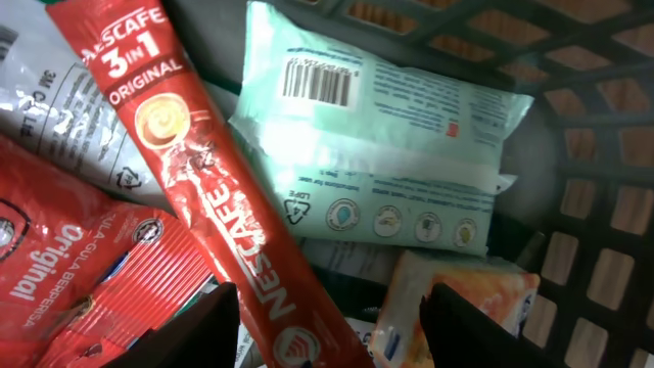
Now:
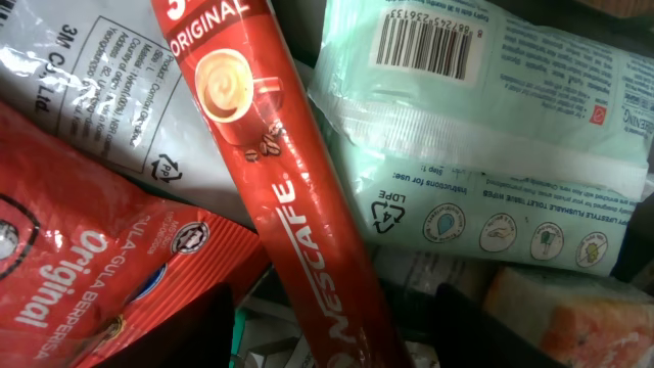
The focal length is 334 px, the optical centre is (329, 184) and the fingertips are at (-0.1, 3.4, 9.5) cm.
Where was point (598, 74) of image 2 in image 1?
[449, 100]
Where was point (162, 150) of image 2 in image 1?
[126, 164]
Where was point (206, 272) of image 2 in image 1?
[161, 258]
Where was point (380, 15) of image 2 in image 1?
[283, 62]
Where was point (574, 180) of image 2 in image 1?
[443, 179]
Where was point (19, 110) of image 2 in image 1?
[9, 136]
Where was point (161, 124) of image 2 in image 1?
[124, 144]
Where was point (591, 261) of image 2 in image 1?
[465, 241]
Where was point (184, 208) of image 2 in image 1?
[143, 208]
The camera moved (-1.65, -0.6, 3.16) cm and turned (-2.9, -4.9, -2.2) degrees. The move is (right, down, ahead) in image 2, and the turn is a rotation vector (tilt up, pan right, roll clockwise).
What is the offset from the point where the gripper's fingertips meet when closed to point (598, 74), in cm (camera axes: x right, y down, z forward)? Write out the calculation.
In image 1: (449, 100)
Lens distortion: small
With the camera's turn undone = (449, 100) rotated by (2.9, 4.9, 2.2) degrees = (488, 84)
Disparity in x = 488 - 598 = -110 px
Pixels from centre = 488 - 329 = 159 px
Depth = (focal length * move right - pixels from centre * move ahead) / disparity = (334 * (-1.65) - 159 * 3.16) / (-110) = (-551.1 - 502.44) / (-110) = -1053.54 / (-110) = 9.6 cm
Right of the camera = (x - centre x) * depth / focal length = (598 - 329) * 9.6 / 334 = 7.7 cm
Down from the camera = (y - centre y) * depth / focal length = (74 - 184) * 9.6 / 334 = -3.2 cm
From the fingertips = (right, down, depth) - fingertips = (7.7, -3.2, 9.6) - (-0.1, 3.4, 9.5) = (7.8, -6.6, 0.1) cm
Between the fingers? no
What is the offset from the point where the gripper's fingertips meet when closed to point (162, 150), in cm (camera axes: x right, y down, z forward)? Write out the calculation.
In image 1: (126, 164)
Lens distortion: small
With the camera's turn undone = (126, 164) rotated by (2.9, 4.9, 2.2) degrees = (164, 141)
Disparity in y = 141 - 150 = -9 px, too small to triangulate
Estimated depth ~ 8.8 cm
Right of the camera = (x - centre x) * depth / focal length = (162 - 329) * 8.8 / 334 = -4.4 cm
Down from the camera = (y - centre y) * depth / focal length = (150 - 184) * 8.8 / 334 = -0.9 cm
From the fingertips = (right, down, depth) - fingertips = (-4.4, -0.9, 8.8) - (-0.1, 3.4, 9.5) = (-4.3, -4.3, -0.7) cm
Between the fingers? no
